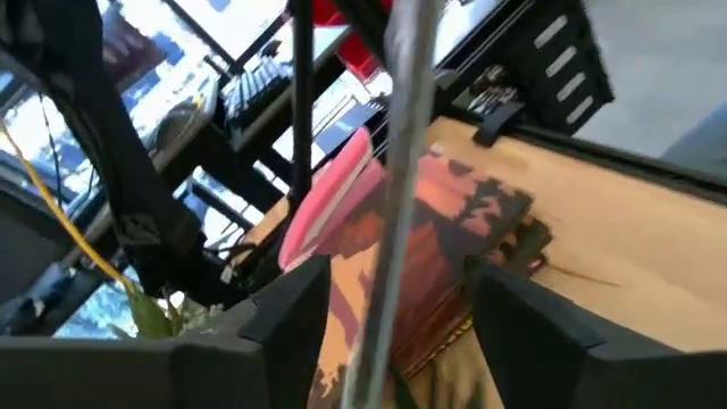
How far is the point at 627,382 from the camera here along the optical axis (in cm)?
4.8

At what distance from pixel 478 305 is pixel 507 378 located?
19mm

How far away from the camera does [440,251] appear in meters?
0.259

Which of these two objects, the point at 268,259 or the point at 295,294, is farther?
the point at 268,259

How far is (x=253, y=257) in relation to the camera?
0.528m

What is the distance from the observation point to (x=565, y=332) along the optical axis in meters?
0.062

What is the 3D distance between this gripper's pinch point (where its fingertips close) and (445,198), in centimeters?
19.0

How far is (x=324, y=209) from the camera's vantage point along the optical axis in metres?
0.398

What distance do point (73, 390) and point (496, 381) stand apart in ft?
0.265

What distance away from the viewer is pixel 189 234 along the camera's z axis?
1.323ft

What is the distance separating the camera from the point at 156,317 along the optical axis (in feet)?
1.344

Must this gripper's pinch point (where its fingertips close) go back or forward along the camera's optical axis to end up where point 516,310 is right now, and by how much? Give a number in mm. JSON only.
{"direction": "back", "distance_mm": 33}

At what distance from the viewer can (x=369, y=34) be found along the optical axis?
463mm

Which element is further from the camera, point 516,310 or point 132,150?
point 132,150

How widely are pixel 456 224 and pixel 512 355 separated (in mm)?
192

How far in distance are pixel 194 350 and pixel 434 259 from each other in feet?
0.755

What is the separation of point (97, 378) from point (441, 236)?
24.5cm

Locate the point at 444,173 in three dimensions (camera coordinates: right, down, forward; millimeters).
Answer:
(66, -30, 312)

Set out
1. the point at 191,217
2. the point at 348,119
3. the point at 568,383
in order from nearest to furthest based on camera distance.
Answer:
1. the point at 568,383
2. the point at 191,217
3. the point at 348,119

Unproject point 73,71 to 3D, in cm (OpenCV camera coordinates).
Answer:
(-21.5, -10.1, 26.7)

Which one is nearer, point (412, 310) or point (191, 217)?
point (412, 310)

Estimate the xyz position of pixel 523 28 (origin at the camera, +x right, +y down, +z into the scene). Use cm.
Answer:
(22.1, -25.4, 51.6)

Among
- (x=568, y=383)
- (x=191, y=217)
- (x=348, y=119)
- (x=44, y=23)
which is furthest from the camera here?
(x=348, y=119)

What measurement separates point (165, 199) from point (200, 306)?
14.1cm

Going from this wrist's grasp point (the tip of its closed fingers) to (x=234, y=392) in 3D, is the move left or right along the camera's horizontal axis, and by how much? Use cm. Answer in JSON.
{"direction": "left", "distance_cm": 2.7}

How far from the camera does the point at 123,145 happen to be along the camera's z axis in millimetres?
320

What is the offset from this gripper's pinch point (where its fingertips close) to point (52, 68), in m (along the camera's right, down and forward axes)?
(-0.234, -0.118, 0.150)
